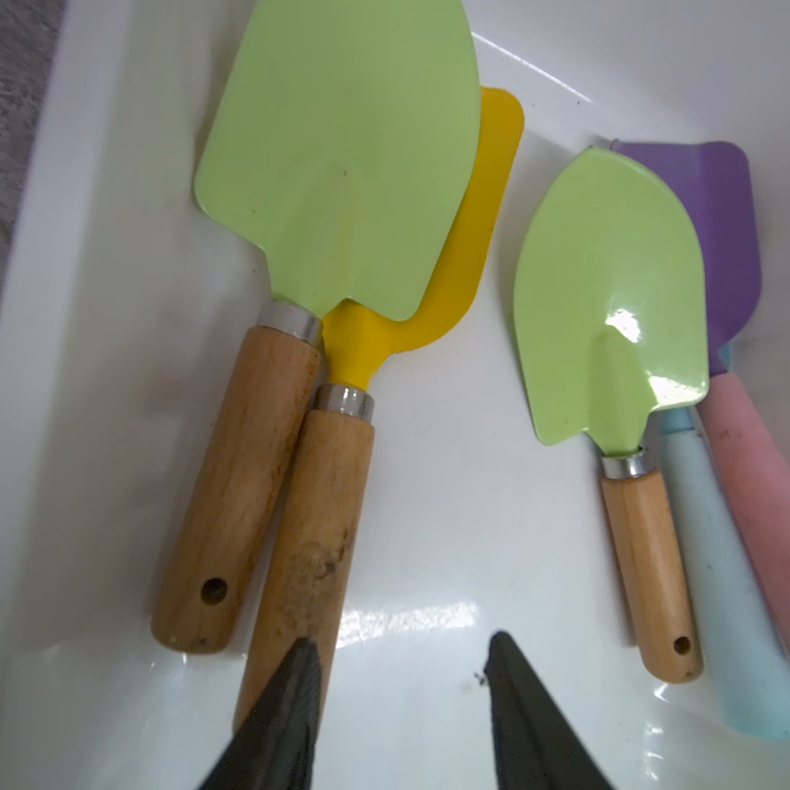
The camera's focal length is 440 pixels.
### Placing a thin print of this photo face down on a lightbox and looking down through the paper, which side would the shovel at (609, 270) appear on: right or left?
left

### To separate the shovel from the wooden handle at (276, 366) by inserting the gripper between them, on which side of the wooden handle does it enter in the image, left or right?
right

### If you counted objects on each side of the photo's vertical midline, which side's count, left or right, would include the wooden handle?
left

